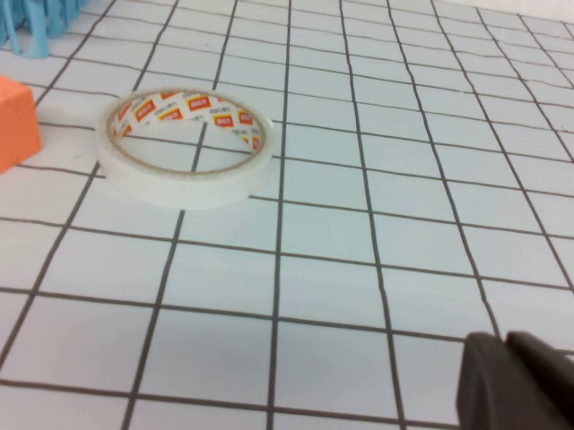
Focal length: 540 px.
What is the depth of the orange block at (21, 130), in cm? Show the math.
Actual size ≈ 4.4 cm
Opposite edges: (21, 83), (21, 162)
Size in pixels = 162 - 83 = 79 px
Distance from the camera = focal length × actual size / size in pixels = 540 × 4.4 / 79 = 30.1 cm
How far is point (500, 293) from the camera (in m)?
0.300
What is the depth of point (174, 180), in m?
0.290
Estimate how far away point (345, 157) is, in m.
0.373
